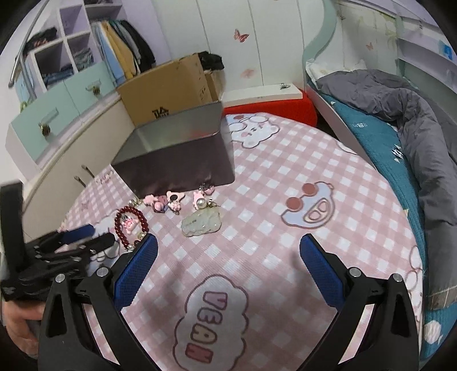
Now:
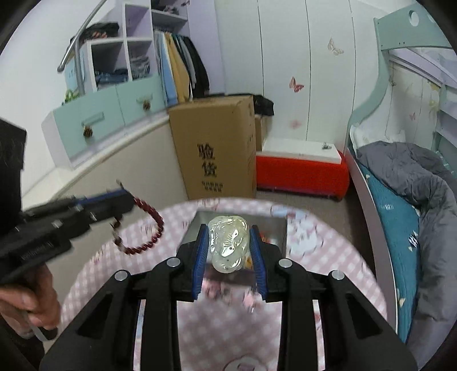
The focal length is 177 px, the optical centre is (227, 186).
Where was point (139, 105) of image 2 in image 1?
[89, 92]
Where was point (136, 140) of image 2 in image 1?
[93, 123]
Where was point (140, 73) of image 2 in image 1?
[85, 64]
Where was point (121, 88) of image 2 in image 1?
[69, 82]
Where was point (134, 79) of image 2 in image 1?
[80, 70]
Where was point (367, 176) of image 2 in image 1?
[332, 103]
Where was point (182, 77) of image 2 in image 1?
[125, 56]
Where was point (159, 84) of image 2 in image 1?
[105, 69]
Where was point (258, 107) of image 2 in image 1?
[206, 63]
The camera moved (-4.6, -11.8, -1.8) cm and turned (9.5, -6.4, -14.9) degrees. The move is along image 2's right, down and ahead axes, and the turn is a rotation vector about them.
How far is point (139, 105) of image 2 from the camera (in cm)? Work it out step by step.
Match in image 1: (89, 92)
Lens distortion: too large to triangulate
Depth by eye ≈ 84.5 cm
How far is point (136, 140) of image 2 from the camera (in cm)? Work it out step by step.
Match in image 1: (93, 123)
Lens distortion: too large to triangulate
Depth by eye ≈ 78.3 cm
